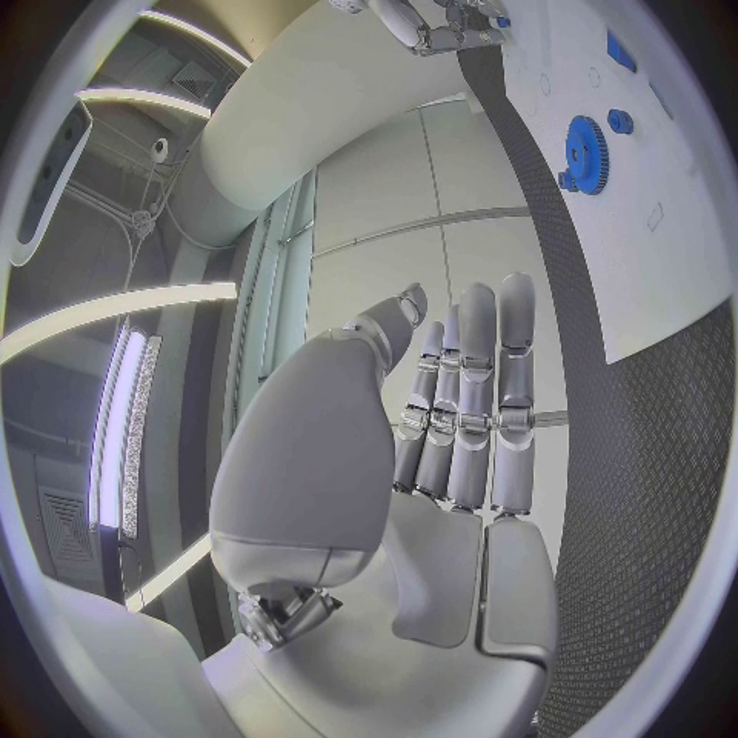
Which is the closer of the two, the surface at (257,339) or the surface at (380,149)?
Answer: the surface at (380,149)
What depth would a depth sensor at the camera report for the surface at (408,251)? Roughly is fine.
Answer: 4 feet
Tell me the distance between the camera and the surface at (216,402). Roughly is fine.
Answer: 5 feet
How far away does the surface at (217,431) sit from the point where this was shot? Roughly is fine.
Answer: 5 feet
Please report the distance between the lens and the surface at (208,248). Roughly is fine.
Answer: 5 feet
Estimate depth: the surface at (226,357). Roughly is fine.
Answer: 5 feet
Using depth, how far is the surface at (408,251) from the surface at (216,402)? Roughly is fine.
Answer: 6 feet
